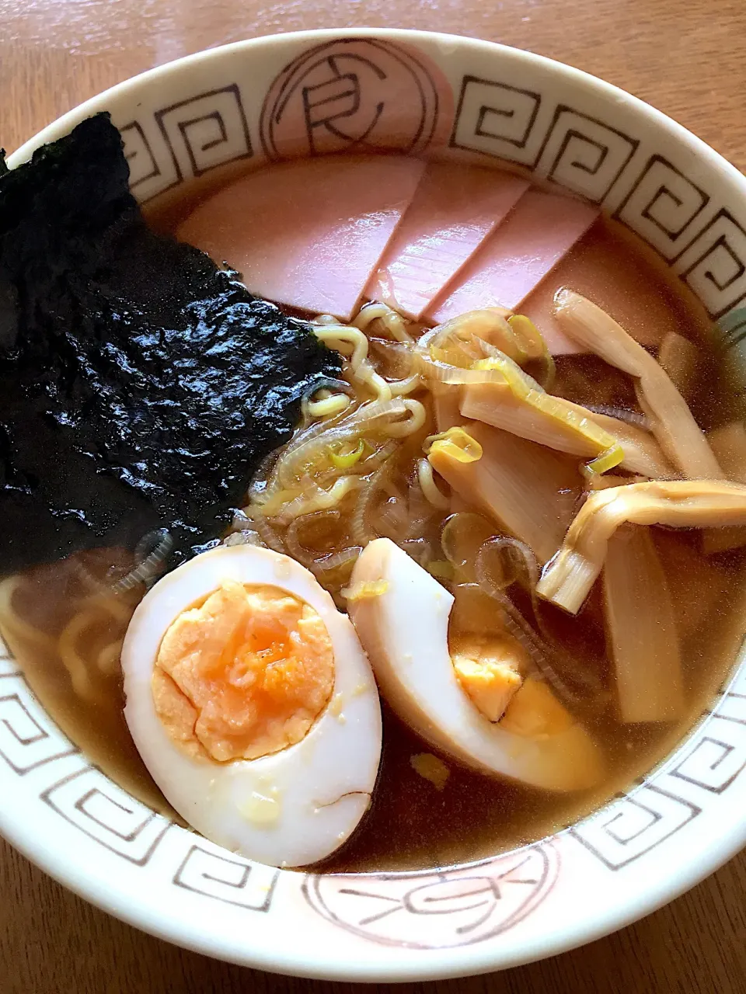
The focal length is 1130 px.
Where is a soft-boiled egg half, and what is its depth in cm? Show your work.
Pixel: (252, 703)
Opposite edges: (196, 557), (312, 862)
Size in the image = sqrt((312 - 196)^2 + (862 - 557)^2) = 326 px
Real size: about 5.4 cm
Distance = focal length * real size / size in the image = 1130 * 5.4 / 326 = 18.7 cm
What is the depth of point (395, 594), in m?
0.192
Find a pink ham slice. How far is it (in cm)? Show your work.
Pixel: (306, 227)
Opposite edges: (181, 240), (410, 199)
Size in the image = sqrt((410 - 181)^2 + (240 - 199)^2) = 233 px
Real size: about 4.8 cm
Distance = focal length * real size / size in the image = 1130 * 4.8 / 233 = 23.3 cm
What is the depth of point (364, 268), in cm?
22.7
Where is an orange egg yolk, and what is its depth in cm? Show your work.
Pixel: (244, 672)
Opposite edges: (166, 730), (319, 616)
Size in the image = sqrt((319 - 166)^2 + (730 - 616)^2) = 191 px
Real size: about 3.1 cm
Distance = focal length * real size / size in the image = 1130 * 3.1 / 191 = 18.3 cm
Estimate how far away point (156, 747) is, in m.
0.188
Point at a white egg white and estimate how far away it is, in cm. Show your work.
Pixel: (288, 778)
Opposite edges: (190, 561), (318, 859)
Size in the image = sqrt((318 - 190)^2 + (859 - 561)^2) = 324 px
Real size: about 5.4 cm
Distance = focal length * real size / size in the image = 1130 * 5.4 / 324 = 18.8 cm
